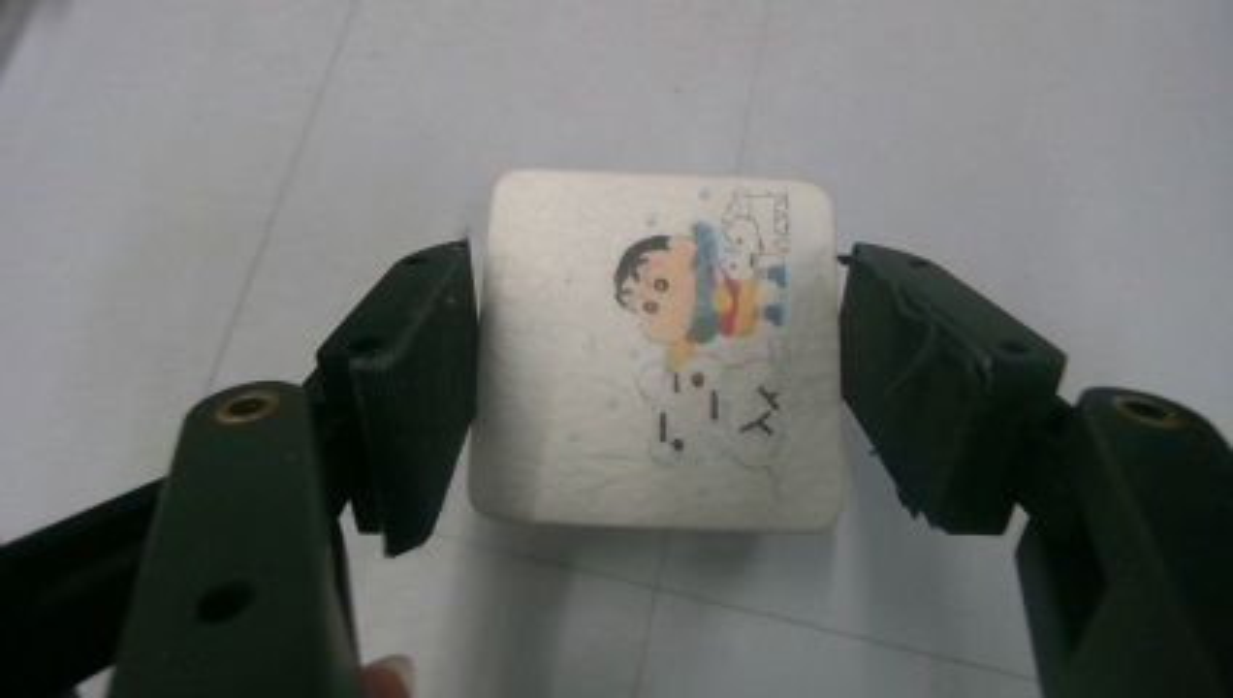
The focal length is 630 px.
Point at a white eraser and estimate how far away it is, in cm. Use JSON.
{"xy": [661, 350], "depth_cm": 9.6}
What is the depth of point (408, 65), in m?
0.140
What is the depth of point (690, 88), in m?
0.136
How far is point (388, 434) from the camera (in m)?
0.073
